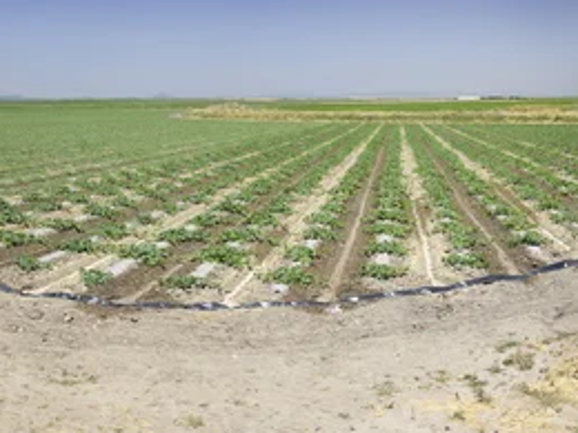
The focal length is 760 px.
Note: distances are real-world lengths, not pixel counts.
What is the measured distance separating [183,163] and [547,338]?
2474 cm

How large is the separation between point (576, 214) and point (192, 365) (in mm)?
13716

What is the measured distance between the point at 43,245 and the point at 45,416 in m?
8.17

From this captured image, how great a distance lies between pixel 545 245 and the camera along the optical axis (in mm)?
15602

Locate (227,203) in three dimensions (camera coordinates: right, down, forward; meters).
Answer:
(-1.67, -0.36, 20.50)

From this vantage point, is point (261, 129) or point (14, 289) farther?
point (261, 129)

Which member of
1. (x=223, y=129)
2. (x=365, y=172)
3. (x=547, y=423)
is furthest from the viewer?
(x=223, y=129)

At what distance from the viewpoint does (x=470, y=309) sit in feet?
36.4

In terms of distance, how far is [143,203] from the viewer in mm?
21085

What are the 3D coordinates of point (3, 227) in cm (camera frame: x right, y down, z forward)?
(-636, 25, 1654)

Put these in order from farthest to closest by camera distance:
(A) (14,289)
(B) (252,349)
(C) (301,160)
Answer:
(C) (301,160)
(A) (14,289)
(B) (252,349)

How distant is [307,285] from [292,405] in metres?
4.50

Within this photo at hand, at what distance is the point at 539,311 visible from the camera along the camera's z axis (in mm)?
11094

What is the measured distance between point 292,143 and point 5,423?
41767 millimetres

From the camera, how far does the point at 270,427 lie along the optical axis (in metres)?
7.14

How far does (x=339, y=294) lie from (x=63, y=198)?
1207 cm

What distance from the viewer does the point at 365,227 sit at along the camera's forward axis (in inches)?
685

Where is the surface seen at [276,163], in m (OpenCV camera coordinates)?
(-0.57, -2.41, 34.17)

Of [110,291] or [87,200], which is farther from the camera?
[87,200]

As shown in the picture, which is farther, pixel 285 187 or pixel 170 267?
pixel 285 187

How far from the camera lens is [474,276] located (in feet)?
42.2

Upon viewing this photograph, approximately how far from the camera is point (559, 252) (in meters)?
15.1

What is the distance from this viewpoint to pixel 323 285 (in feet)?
39.9
